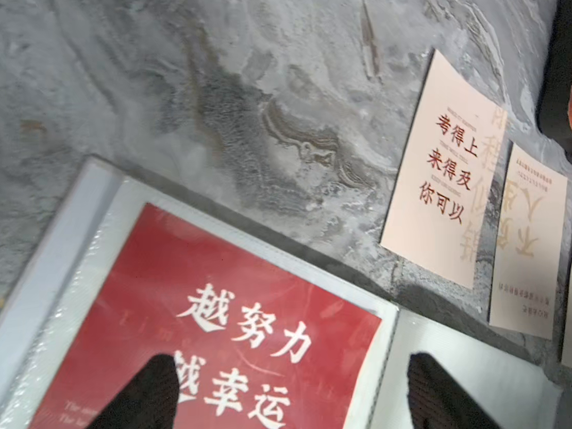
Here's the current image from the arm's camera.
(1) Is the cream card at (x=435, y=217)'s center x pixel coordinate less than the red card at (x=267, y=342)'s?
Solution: no
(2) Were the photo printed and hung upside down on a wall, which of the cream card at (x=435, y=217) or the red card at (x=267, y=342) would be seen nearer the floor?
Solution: the cream card
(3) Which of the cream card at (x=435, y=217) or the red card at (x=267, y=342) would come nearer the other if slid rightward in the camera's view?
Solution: the red card
